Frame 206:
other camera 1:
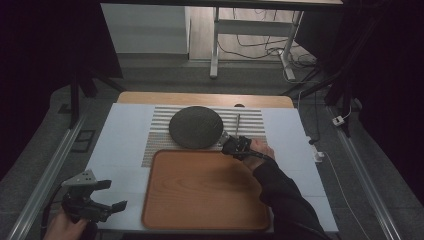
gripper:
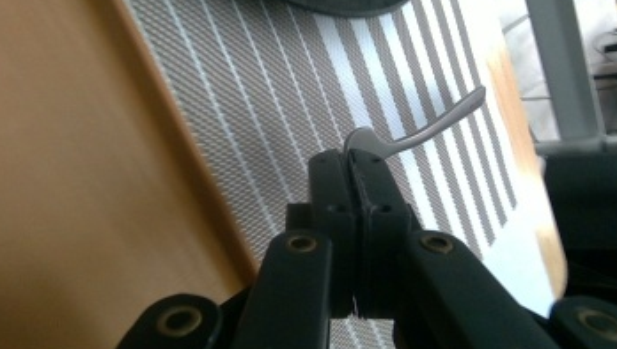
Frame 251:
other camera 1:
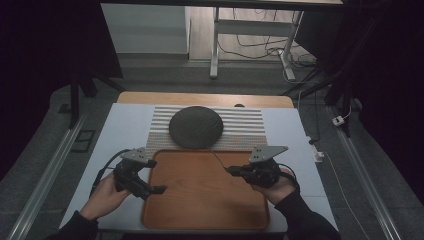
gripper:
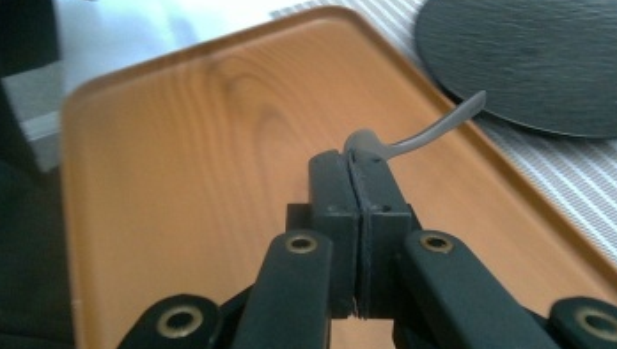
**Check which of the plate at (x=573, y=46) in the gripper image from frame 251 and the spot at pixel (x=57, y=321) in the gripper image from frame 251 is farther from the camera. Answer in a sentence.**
The plate at (x=573, y=46) in the gripper image from frame 251 lies farther out.

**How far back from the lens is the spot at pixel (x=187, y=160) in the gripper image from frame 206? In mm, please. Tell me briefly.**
117 mm.

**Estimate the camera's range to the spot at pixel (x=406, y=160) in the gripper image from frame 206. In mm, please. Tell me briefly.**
203 mm, roughly.

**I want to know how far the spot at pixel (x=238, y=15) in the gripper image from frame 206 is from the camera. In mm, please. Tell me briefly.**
Somewhere near 138 mm.

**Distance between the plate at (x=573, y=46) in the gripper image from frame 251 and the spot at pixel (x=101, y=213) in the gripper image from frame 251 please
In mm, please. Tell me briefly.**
About 377 mm.

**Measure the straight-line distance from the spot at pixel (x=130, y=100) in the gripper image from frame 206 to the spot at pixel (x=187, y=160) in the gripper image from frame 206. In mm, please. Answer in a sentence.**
It comes to 23 mm.

